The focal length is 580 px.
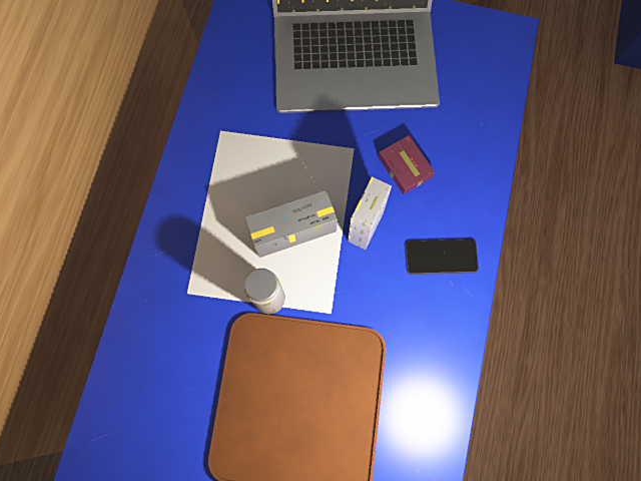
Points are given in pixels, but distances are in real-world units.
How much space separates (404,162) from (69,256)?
753mm

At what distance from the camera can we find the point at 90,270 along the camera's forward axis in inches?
55.26

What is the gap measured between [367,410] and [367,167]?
0.480 m

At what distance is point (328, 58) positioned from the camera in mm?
1244

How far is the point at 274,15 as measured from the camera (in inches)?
50.04

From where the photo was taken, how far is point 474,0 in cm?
217.8

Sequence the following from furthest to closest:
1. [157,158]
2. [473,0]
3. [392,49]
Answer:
[473,0] → [157,158] → [392,49]

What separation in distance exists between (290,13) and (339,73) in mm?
177

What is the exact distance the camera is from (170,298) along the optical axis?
1.130 m

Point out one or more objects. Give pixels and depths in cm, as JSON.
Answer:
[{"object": "jar", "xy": [264, 291], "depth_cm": 97.5}, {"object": "box", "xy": [369, 212], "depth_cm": 99.3}]

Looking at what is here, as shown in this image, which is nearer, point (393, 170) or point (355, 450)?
point (355, 450)

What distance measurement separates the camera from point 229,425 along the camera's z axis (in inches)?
41.95

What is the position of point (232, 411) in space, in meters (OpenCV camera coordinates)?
(-0.161, 0.314, 1.072)

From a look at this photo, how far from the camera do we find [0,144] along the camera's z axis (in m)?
0.975

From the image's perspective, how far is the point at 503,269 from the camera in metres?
1.925

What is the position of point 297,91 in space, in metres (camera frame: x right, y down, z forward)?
(-0.047, -0.314, 1.226)

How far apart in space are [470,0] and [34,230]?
1.746 meters

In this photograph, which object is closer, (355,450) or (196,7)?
(355,450)
